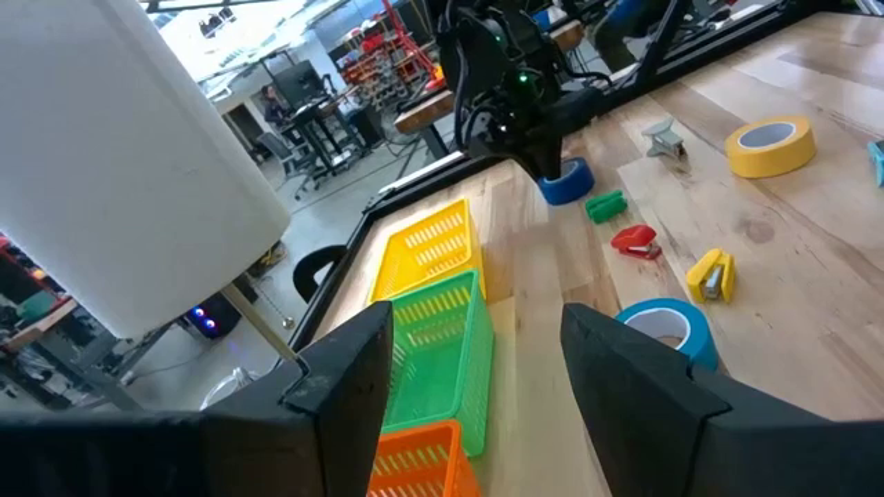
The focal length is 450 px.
Query: Determine which of the blue tape roll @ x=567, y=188 and the yellow stapler @ x=710, y=276 is farther from the gripper's fingertips and name it.
Result: blue tape roll
Query: I'm trying to figure out which is farther from the gripper's fingertips, the yellow basket @ x=431, y=250 or the red stapler @ x=633, y=240. Which is it?
Result: yellow basket
